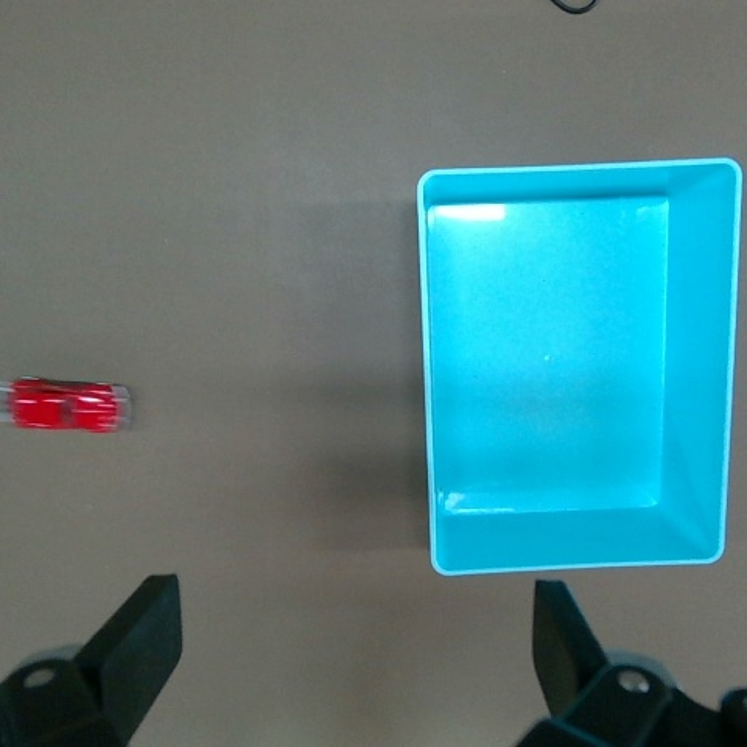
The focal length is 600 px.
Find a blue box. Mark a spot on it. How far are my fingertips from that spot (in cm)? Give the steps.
Where the fingertips would meet: pixel (362, 595), depth: about 16.4 cm
Blue box: pixel (579, 284), depth: about 55.0 cm
Forward = object depth - fingertip depth = 55.0 - 16.4 = 38.6 cm
Right of the fingertips: about 17.3 cm
Down from the fingertips: about -14.4 cm
Distance = sqrt(forward^2 + right^2 + down^2) = sqrt(38.6^2 + 17.3^2 + (-14.4)^2) = 44.7 cm
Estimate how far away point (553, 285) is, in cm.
55.1
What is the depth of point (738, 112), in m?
0.528
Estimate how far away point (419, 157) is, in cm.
53.5
